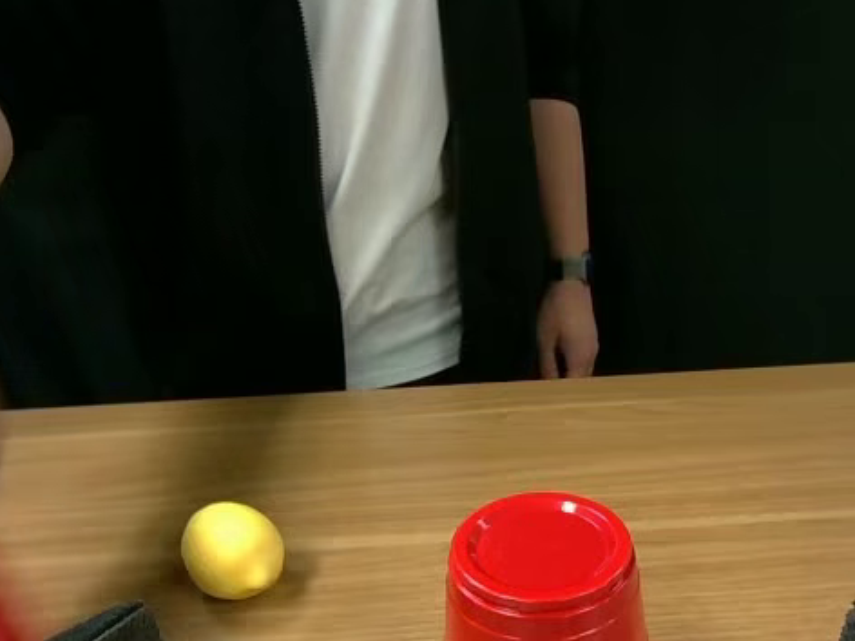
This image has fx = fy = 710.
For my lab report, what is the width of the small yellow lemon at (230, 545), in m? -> 0.05
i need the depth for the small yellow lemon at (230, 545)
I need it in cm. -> 38
